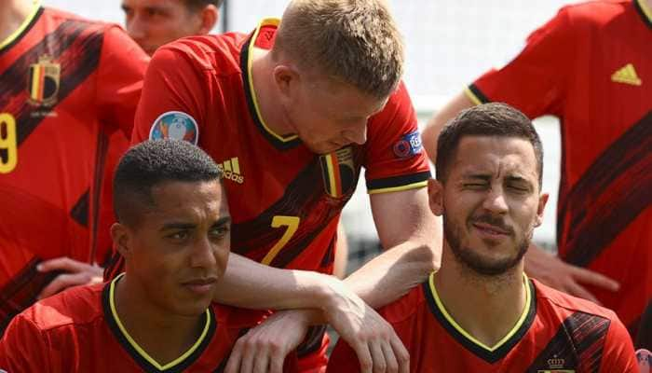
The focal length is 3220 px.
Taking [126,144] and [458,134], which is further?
[126,144]

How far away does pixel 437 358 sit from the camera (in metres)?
8.80

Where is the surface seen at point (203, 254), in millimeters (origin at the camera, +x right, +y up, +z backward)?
(-312, -172, -8211)

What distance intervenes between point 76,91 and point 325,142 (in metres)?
1.70

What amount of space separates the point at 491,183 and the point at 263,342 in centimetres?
84

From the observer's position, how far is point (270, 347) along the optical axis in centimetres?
834

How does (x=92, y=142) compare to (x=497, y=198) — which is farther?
(x=92, y=142)

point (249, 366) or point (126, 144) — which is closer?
point (249, 366)

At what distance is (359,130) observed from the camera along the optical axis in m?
8.49

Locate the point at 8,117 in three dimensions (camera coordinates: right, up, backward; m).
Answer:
(-0.98, 0.21, -9.99)

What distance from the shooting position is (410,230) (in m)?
9.20

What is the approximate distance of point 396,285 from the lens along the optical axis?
8.91 m

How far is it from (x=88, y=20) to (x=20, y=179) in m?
0.65

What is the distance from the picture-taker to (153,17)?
1148 centimetres

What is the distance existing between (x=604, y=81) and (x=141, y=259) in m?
2.48

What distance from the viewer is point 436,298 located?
8922mm

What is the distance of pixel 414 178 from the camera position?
9242 millimetres

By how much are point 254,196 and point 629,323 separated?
1.86m

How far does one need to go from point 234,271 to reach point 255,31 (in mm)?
915

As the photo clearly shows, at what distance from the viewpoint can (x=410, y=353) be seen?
878 centimetres

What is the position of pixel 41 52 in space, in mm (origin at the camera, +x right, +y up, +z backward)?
(-893, 419, -10102)
